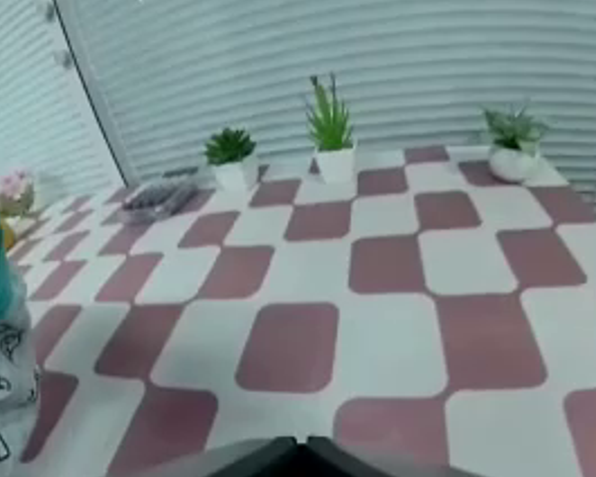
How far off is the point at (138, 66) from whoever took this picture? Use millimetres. 557 millimetres
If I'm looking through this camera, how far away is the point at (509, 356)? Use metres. 0.187 metres
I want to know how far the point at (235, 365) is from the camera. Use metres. 0.230 metres
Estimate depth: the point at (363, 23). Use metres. 0.451 metres
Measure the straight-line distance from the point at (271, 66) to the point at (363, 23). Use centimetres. 15.4 centimetres
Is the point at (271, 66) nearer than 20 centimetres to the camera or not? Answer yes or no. No
